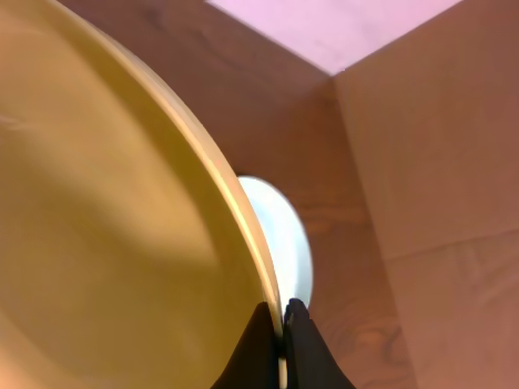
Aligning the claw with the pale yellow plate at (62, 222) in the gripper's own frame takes 7.0 centimetres to the left and 1.4 centimetres up.
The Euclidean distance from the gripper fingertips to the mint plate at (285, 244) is 37.3 centimetres.
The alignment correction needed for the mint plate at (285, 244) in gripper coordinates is 1.7 centimetres to the right and 17.7 centimetres down.
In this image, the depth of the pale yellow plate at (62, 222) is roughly 12.0 centimetres.
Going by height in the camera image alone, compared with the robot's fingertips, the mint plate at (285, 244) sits higher.
